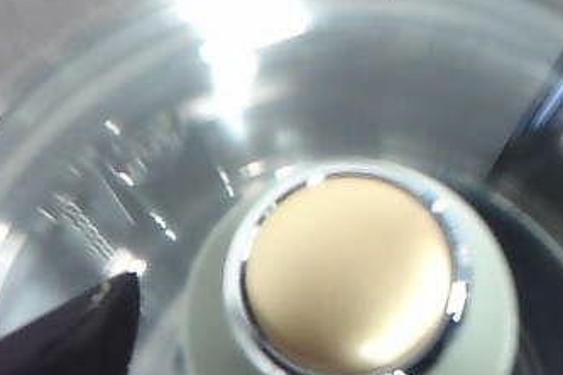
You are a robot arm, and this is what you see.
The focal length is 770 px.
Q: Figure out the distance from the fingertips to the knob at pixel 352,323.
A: 10 mm.
